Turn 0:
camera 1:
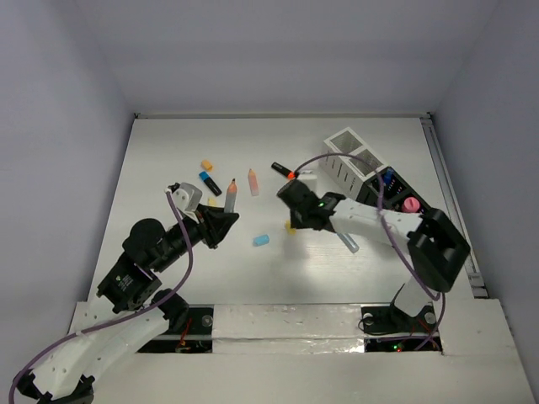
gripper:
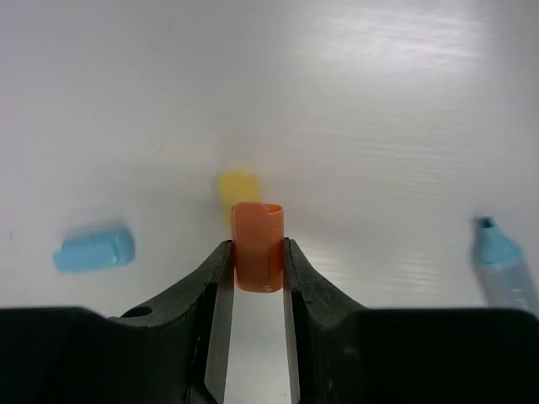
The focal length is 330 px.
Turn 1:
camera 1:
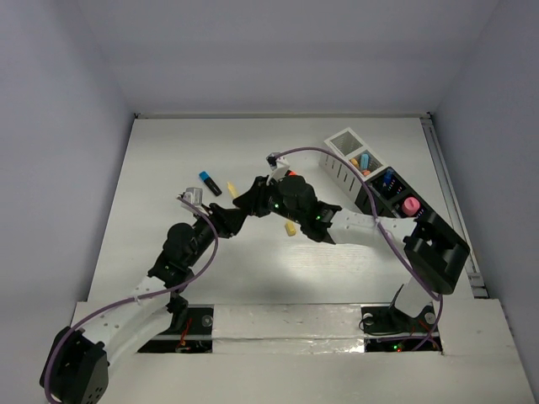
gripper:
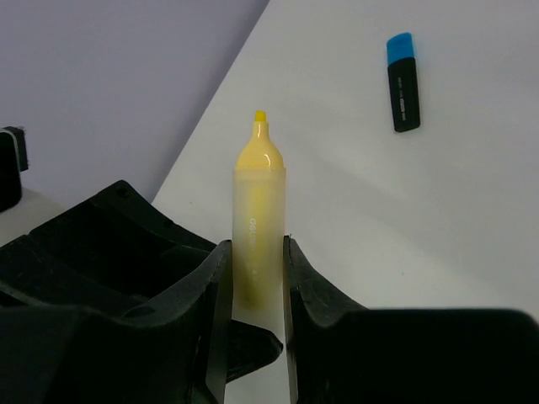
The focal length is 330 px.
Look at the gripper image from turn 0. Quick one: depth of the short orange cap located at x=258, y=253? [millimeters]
134 millimeters.
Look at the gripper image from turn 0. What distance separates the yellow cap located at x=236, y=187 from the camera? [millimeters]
186 millimeters.
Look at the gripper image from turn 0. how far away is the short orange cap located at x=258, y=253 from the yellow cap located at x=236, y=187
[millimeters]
61 millimeters.
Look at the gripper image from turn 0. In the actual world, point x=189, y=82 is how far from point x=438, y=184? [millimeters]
156 millimeters.
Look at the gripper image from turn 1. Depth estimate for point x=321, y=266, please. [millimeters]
331 millimeters.
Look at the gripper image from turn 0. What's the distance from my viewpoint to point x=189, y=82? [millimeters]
190 millimeters.
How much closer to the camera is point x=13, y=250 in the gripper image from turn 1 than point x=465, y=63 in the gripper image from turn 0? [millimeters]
45 millimeters.
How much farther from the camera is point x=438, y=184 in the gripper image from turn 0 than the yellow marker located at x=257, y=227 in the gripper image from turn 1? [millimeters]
58 millimeters.
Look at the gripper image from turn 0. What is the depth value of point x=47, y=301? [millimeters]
228 millimeters.
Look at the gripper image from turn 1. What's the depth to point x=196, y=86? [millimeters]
552 millimeters.
